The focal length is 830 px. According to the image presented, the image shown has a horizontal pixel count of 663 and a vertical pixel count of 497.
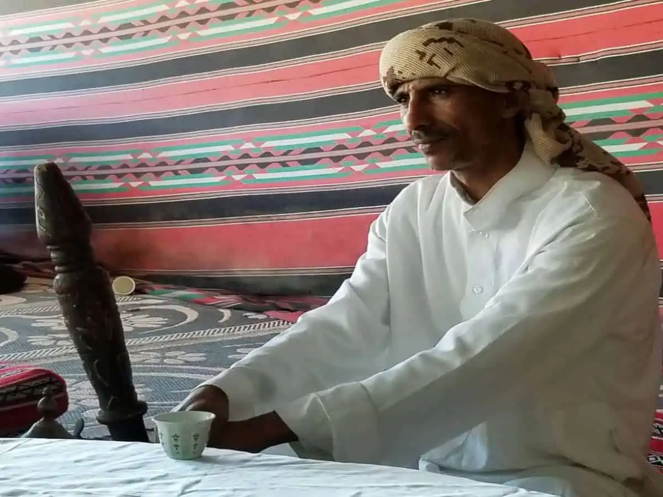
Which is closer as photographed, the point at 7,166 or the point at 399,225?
the point at 399,225

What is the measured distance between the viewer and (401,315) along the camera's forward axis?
5.24 ft

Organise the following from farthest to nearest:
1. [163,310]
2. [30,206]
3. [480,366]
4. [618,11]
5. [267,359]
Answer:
[30,206]
[163,310]
[618,11]
[267,359]
[480,366]

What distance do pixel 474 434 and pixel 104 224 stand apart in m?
3.20

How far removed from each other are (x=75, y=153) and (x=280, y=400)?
123 inches

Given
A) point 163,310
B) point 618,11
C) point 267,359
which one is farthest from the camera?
point 163,310

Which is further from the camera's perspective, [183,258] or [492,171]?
[183,258]

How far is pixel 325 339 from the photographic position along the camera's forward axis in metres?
1.56

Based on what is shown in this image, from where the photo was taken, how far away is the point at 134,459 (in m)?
0.91

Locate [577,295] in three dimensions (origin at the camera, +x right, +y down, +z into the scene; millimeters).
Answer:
(378, 72, 1272)

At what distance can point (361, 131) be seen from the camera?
3.30 m

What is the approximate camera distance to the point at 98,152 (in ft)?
13.6

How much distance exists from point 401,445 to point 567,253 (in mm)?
396

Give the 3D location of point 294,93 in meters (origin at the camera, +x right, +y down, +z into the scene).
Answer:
(-0.15, -0.65, 3.47)

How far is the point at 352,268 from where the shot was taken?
345cm

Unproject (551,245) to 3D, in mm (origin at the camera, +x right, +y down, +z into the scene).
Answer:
(353, -5, 1331)

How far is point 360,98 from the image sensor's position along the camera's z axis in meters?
3.29

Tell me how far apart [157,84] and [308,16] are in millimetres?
905

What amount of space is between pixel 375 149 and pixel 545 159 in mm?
1839

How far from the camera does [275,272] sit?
3715 mm

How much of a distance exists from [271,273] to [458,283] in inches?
88.3

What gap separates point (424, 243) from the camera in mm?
1598

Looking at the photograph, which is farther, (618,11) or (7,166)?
(7,166)
